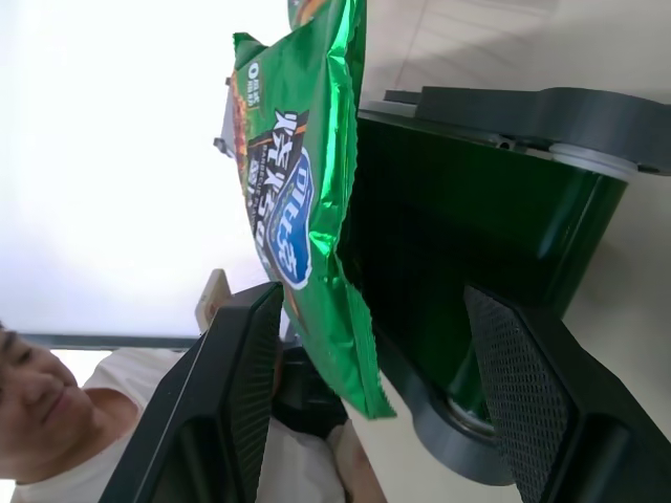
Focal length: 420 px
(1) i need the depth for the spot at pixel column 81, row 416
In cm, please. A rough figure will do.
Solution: 56 cm
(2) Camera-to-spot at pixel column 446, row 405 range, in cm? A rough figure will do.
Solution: 13 cm
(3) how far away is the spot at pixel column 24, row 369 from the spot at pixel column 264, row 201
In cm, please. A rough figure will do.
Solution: 51 cm
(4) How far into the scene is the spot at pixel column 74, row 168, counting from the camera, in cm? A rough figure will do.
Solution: 82 cm
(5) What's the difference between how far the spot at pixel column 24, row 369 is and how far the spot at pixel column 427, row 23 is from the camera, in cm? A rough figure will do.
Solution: 21 cm
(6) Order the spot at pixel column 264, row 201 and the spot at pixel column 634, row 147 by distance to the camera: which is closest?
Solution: the spot at pixel column 634, row 147
